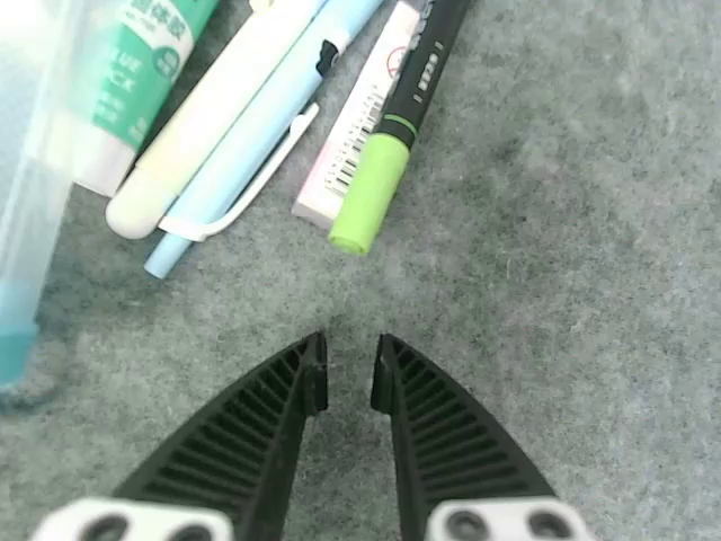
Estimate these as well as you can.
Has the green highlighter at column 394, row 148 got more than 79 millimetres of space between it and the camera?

Yes.

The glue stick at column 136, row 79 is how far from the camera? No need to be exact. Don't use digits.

One hundred twenty-seven millimetres.

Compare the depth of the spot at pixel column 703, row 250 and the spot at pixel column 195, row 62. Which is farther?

The spot at pixel column 703, row 250.

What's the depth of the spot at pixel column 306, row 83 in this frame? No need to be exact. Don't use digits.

One hundred forty-three millimetres.

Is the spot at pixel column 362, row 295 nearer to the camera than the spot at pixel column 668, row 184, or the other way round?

The spot at pixel column 362, row 295.

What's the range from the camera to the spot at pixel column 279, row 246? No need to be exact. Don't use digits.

One hundred forty-seven millimetres.

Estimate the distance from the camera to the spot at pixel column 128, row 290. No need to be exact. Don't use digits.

One hundred thirty-eight millimetres.

